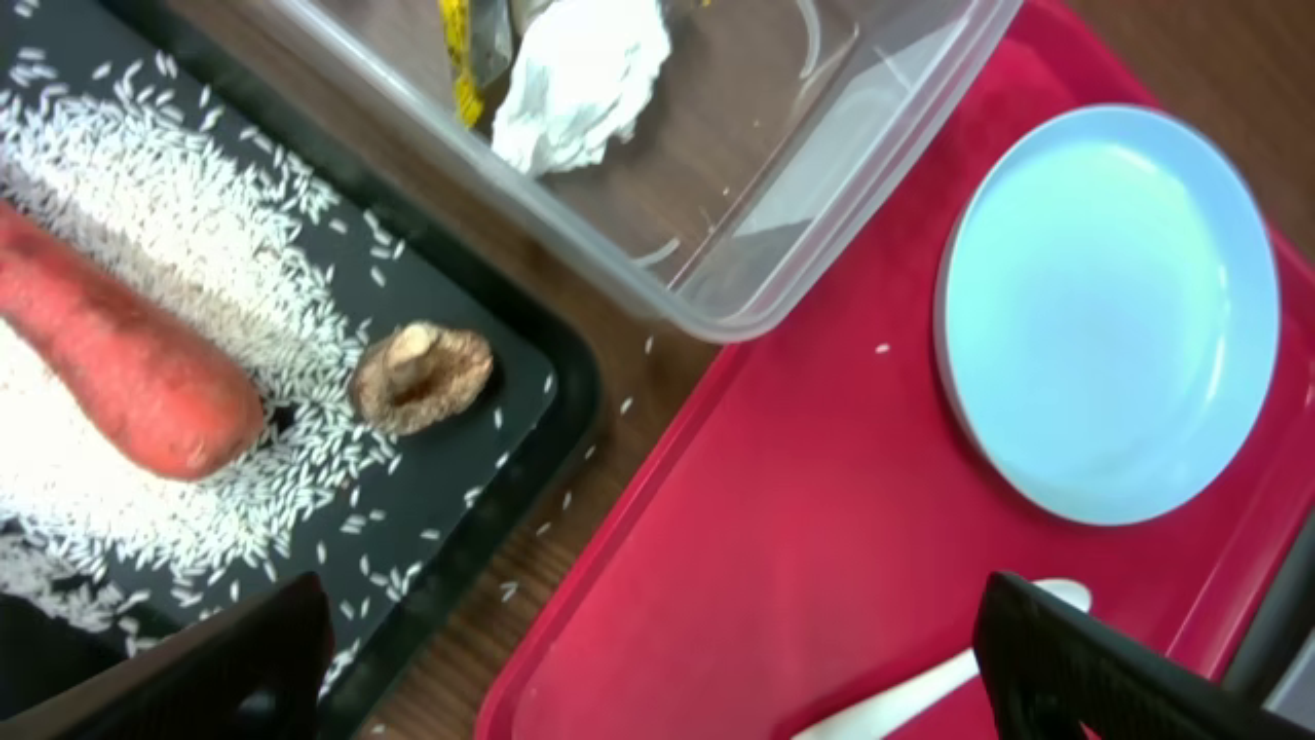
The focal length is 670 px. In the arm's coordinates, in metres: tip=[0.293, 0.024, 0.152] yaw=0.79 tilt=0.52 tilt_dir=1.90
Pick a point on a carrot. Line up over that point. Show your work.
Carrot: at (167, 397)
Where the gripper would land: (552, 463)
Error right in the picture ≈ -0.112 m
Error up in the picture ≈ 0.026 m
Picture right, in the arm's axes = (cos(yaw), sin(yaw)) = (cos(0.79), sin(0.79)) = (0.704, 0.710)
Picture up, in the arm's axes = (-sin(yaw), cos(yaw)) = (-0.710, 0.704)
Move = error right × picture right + error up × picture up = -0.112 × (0.704, 0.710) + 0.026 × (-0.710, 0.704) = (-0.097, -0.061) m
New position = tip + move = (0.293, 0.024) + (-0.097, -0.061) = (0.196, -0.037) m
Length of the move = √((-0.097)² + (-0.061)²) = 0.115 m
Lined up already (within 0.02 m)? 0.115 ≥ 0.02, so no
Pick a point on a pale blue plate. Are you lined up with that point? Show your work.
Pale blue plate: at (1106, 327)
Where the gripper would land: (552, 463)
Error right in the picture ≈ 0.261 m
Error up in the picture ≈ 0.057 m
Picture right, in the arm's axes = (cos(yaw), sin(yaw)) = (cos(0.79), sin(0.79)) = (0.704, 0.710)
Picture up, in the arm's axes = (-sin(yaw), cos(yaw)) = (-0.710, 0.704)
Move = error right × picture right + error up × picture up = 0.261 × (0.704, 0.710) + 0.057 × (-0.710, 0.704) = (0.143, 0.225) m
New position = tip + move = (0.293, 0.024) + (0.143, 0.225) = (0.436, 0.249) m
Length of the move = √(0.143² + 0.225²) = 0.267 m
Lined up (within 0.02 m)? 0.267 ≥ 0.02, so no
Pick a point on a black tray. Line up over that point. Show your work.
Black tray: at (444, 288)
Where the gripper would land: (552, 463)
Error right in the picture ≈ -0.039 m
Error up in the picture ≈ 0.064 m
Picture right, in the arm's axes = (cos(yaw), sin(yaw)) = (cos(0.79), sin(0.79)) = (0.704, 0.710)
Picture up, in the arm's axes = (-sin(yaw), cos(yaw)) = (-0.710, 0.704)
Move = error right × picture right + error up × picture up = -0.039 × (0.704, 0.710) + 0.064 × (-0.710, 0.704) = (-0.073, 0.017) m
New position = tip + move = (0.293, 0.024) + (-0.073, 0.017) = (0.220, 0.041) m
Length of the move = √((-0.073)² + 0.017²) = 0.075 m
Lined up already (within 0.02 m)? 0.075 ≥ 0.02, so no
